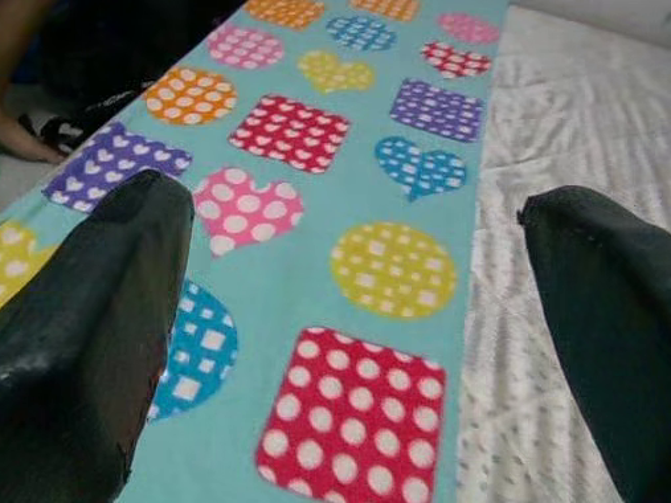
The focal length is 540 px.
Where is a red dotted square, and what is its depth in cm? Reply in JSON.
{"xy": [350, 436], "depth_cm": 42.3}
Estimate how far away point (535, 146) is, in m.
0.795
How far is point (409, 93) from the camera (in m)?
0.849
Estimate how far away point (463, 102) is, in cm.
85.6
